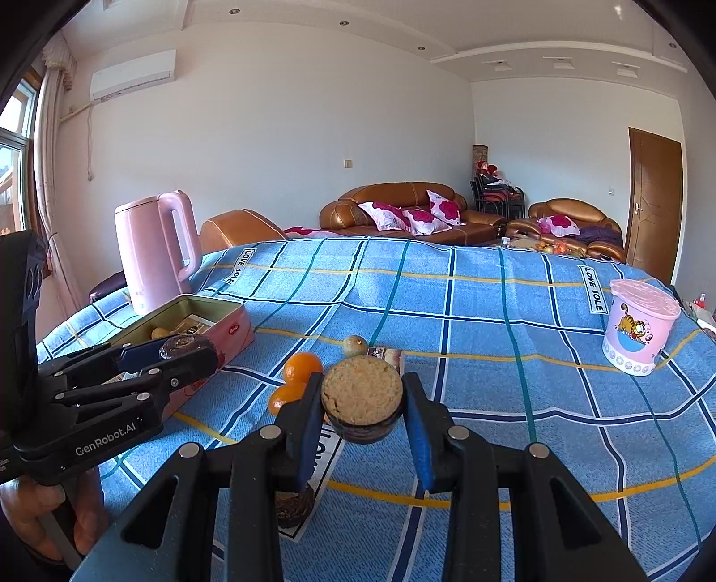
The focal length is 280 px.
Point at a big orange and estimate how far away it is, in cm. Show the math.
Position in the image: (302, 364)
Opposite edges: (283, 378), (318, 357)
Apparent size = √((318 − 283)² + (378 − 357)²) = 41 px
Actual size ≈ 3.5 cm
Distance from the camera = focal length × actual size ÷ apparent size = 280 × 3.5 ÷ 41 = 23.9 cm
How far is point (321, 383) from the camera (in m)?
0.109
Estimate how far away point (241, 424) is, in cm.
19.6
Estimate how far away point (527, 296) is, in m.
0.333
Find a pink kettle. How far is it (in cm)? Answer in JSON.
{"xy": [157, 276], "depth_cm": 40.2}
